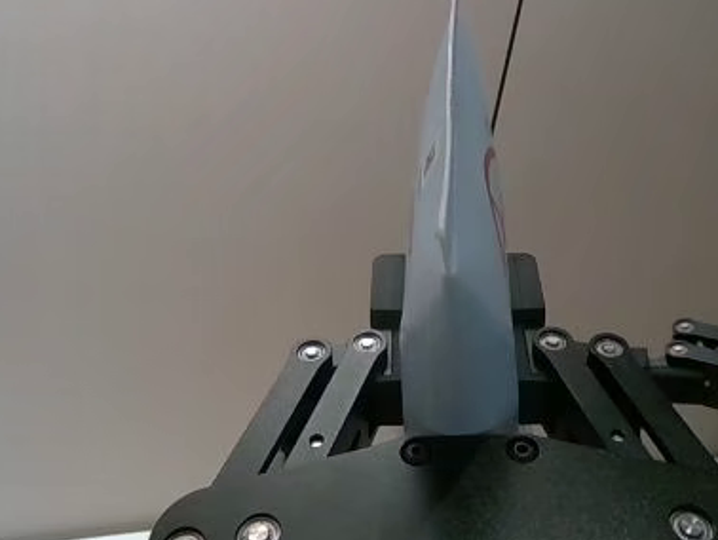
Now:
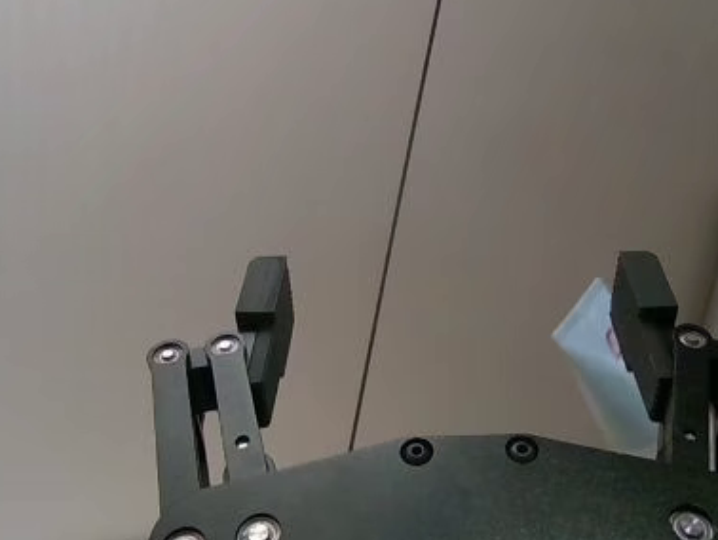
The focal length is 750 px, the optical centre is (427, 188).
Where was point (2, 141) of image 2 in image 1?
[96, 124]
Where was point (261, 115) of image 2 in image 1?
[344, 99]
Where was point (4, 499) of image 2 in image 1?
[96, 472]
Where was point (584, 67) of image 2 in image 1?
[672, 52]
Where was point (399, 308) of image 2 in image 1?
hidden
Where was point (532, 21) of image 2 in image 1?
[619, 4]
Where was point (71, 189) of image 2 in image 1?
[160, 171]
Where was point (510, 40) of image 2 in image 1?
[595, 24]
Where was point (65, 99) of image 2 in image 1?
[155, 83]
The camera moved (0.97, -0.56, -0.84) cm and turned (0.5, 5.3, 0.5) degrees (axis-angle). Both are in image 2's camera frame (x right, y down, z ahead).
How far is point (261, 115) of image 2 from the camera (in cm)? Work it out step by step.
Match in image 1: (344, 99)
Lens distortion: small
Corrected for the turn = (344, 99) rotated by (-0.5, -5.3, -0.5) degrees = (272, 105)
Disparity in x = 272 − 261 = 11 px
Pixels from centre = 272 − 427 = -155 px
Depth = (focal length × move right − pixels from centre × move ahead) / disparity = (750 × 0.97 − (-155) × (-0.84)) / 11 = (727.5 − 130.2) / 11 = 597.3 / 11 = 54.3 cm
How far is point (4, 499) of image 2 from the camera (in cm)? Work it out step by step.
Match in image 1: (96, 472)
Lens distortion: small
Corrected for the turn = (96, 472) rotated by (-0.5, -5.3, -0.5) degrees = (11, 496)
Disparity in x = 11 − 4 = 7 px, too small to triangulate
Depth ≈ 52.3 cm
